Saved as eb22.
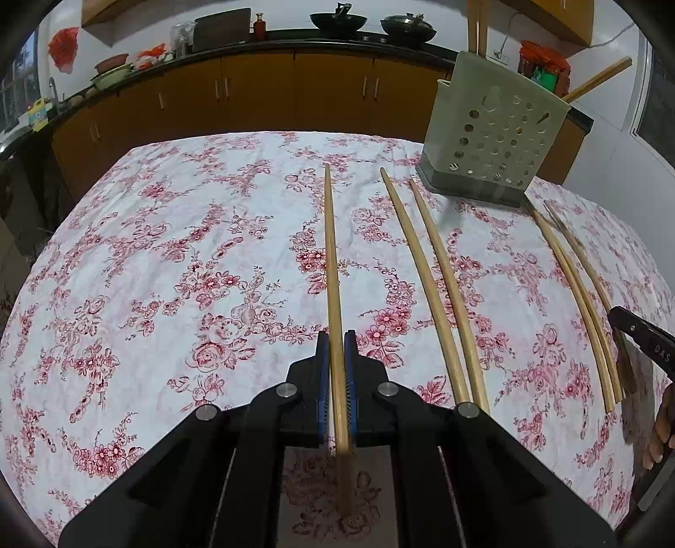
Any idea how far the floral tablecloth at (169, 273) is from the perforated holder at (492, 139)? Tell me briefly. Around 280 mm, point to point.
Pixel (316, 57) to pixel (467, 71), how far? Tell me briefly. Just about 1159 mm.
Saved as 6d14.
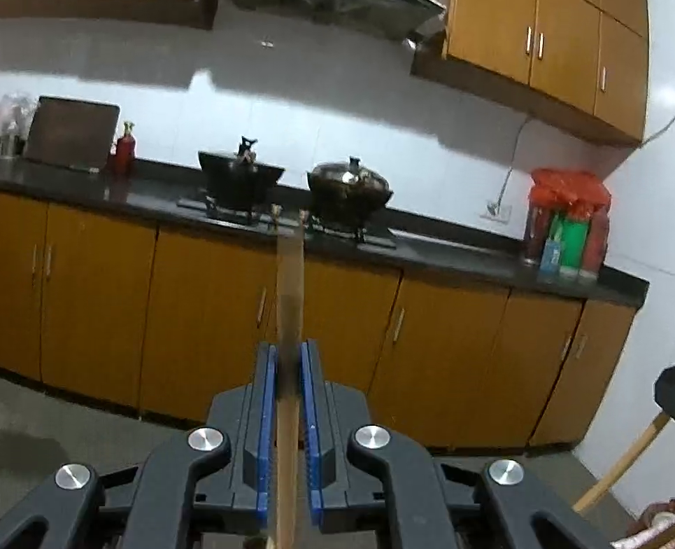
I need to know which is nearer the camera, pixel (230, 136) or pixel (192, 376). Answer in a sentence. Pixel (192, 376) is nearer.
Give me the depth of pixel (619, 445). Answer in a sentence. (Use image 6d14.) It's roughly 1478 mm from the lens.
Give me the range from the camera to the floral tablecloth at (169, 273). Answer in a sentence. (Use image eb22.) The floral tablecloth at (169, 273) sits about 146 mm away.
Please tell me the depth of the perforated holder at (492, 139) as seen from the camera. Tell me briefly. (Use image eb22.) Maybe 181 mm.
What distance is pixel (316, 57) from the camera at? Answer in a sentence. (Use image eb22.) The camera is 898 mm from pixel (316, 57).
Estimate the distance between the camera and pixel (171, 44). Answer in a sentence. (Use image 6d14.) That's 1520 mm.
